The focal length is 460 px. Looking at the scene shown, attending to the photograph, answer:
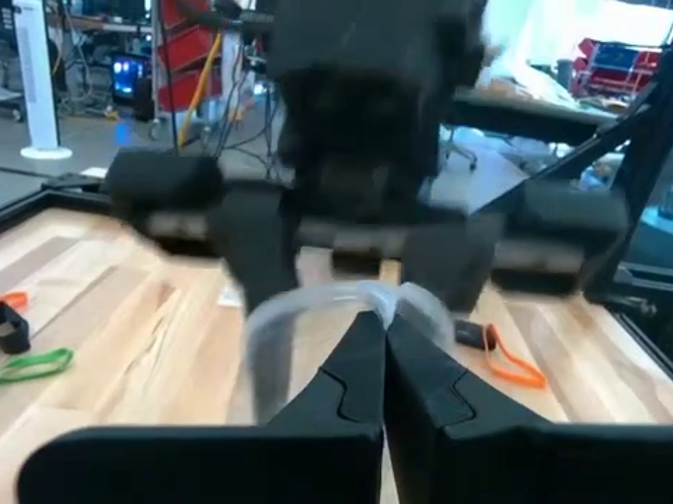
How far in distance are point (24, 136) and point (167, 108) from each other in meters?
1.051

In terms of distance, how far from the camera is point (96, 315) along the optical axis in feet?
1.321

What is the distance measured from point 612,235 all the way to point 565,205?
1.8 cm

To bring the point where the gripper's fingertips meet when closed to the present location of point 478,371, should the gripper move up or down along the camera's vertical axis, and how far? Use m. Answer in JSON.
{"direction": "down", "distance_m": 0.089}

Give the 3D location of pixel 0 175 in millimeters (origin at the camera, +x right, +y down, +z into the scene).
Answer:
(-1955, -445, 2628)

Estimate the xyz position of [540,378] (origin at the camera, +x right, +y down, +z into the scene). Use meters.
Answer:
(0.187, 0.116, 0.413)

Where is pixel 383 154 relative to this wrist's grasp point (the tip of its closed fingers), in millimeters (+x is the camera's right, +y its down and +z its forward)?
(7, -56, 58)

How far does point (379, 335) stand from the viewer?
88mm

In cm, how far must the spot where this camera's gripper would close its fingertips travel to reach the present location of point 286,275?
5.7

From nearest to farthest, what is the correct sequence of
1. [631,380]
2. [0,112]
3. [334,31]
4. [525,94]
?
[334,31] < [631,380] < [525,94] < [0,112]

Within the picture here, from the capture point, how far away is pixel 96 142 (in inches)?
131.84

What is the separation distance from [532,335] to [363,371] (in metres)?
0.466

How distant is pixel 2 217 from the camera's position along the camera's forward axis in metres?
0.514

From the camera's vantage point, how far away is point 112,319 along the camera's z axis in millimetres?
400

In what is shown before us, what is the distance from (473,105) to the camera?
900mm

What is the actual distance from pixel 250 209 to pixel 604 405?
0.385 m

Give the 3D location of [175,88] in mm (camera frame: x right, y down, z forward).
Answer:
(-1276, -1298, 3613)

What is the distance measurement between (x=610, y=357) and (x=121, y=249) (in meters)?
0.547

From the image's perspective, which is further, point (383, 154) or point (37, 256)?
point (37, 256)

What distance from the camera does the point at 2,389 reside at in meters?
0.312

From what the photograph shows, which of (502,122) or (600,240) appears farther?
(502,122)

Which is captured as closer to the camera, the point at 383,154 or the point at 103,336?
the point at 383,154

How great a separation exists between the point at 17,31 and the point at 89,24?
3.488 ft

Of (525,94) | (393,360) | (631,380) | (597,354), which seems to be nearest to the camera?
(393,360)

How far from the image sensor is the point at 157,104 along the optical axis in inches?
144.97

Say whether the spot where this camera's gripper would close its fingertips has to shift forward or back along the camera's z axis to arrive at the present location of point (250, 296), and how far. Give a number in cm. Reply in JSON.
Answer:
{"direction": "forward", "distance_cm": 4.9}

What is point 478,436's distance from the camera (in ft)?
0.159
